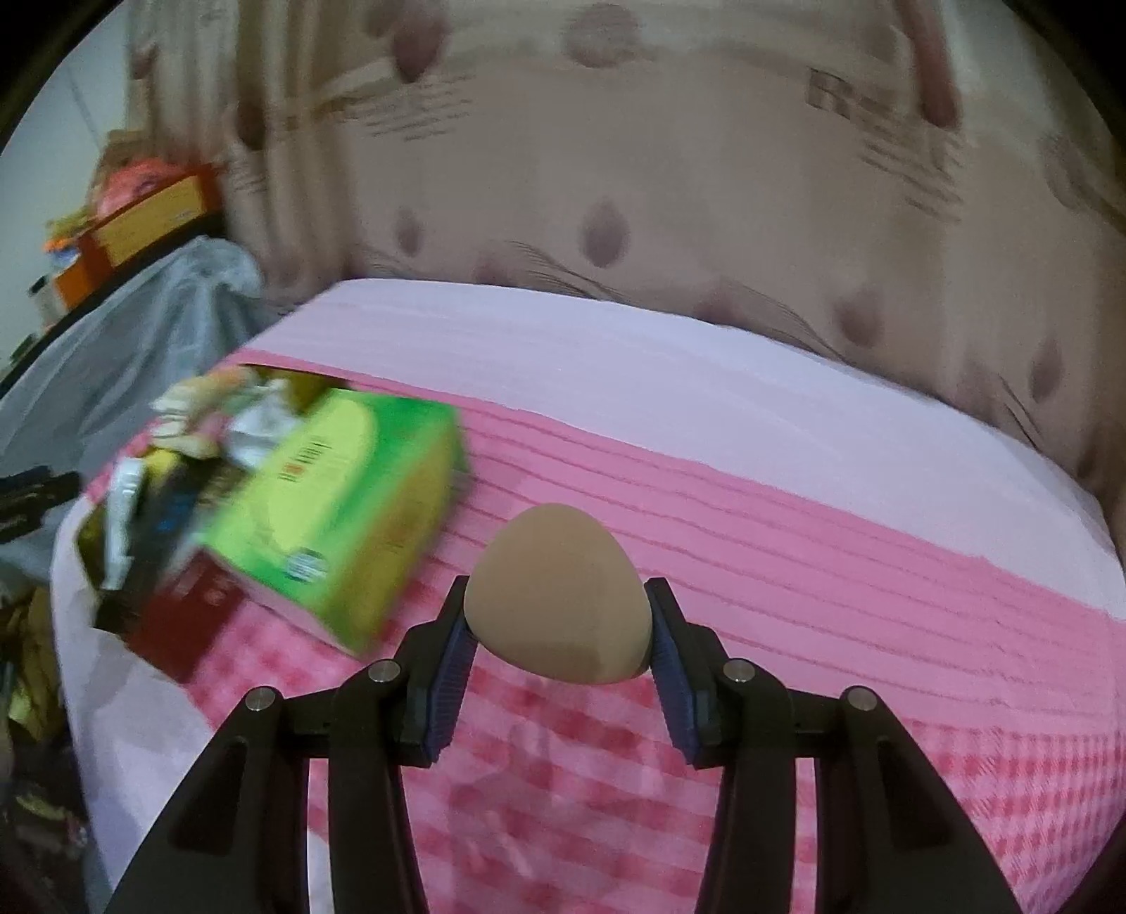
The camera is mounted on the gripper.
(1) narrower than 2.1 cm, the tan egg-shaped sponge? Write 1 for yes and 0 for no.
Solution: 0
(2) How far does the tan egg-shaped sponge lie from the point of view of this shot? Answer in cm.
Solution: The tan egg-shaped sponge is at a depth of 9.0 cm.
